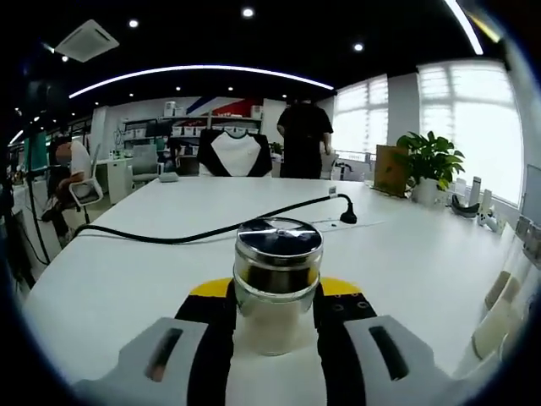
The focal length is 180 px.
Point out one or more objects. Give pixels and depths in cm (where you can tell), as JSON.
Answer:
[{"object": "potted plant", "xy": [429, 161]}, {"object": "black cable", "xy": [212, 232]}, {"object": "seasoning bottle", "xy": [276, 283], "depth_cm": 7.3}]

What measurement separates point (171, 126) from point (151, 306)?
12.212 ft

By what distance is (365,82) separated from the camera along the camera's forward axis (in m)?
2.672

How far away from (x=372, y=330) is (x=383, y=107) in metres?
3.429

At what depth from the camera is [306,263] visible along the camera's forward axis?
0.249 ft

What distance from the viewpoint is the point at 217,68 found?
101.45 inches

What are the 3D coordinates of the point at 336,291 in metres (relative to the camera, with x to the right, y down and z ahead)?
(0.034, 0.051, 0.087)

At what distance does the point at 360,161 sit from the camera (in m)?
3.144

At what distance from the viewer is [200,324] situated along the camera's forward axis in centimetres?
5.7

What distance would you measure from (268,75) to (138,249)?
4775 millimetres

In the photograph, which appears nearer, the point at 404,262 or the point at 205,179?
the point at 404,262

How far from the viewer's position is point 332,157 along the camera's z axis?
2241 mm

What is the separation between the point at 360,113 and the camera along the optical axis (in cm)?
298.2

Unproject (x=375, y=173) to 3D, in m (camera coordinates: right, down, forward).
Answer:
(0.530, -0.146, 0.836)

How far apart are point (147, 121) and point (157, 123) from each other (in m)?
1.750

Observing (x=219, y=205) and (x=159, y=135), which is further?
(x=159, y=135)

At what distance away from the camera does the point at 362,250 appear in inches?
9.38

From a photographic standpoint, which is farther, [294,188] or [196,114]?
[196,114]
